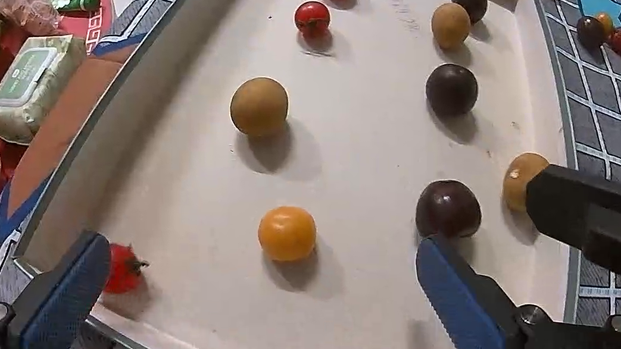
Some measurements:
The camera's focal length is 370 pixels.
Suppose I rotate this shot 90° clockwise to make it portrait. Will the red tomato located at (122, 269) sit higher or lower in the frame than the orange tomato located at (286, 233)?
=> Higher.
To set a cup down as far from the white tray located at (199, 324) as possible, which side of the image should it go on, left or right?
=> Right.
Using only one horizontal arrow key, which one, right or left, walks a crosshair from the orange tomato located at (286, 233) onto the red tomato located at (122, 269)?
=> Left.
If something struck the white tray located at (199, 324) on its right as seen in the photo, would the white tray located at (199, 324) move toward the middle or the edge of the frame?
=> The edge.
